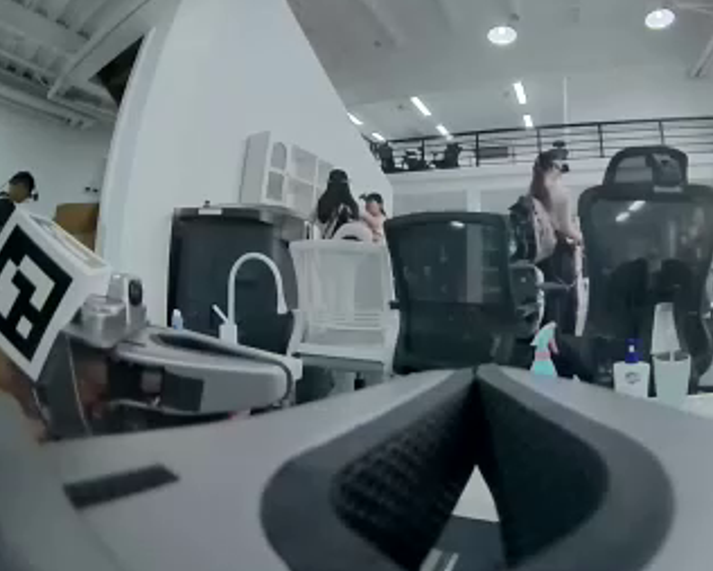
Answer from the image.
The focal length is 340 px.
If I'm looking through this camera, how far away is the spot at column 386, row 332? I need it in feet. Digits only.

4.7

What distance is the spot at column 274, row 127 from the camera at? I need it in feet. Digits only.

10.2

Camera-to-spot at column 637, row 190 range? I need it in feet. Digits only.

2.4

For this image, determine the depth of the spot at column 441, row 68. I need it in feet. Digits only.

17.3

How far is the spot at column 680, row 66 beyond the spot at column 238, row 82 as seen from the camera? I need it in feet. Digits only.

2.6

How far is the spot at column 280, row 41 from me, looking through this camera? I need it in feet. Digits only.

9.7

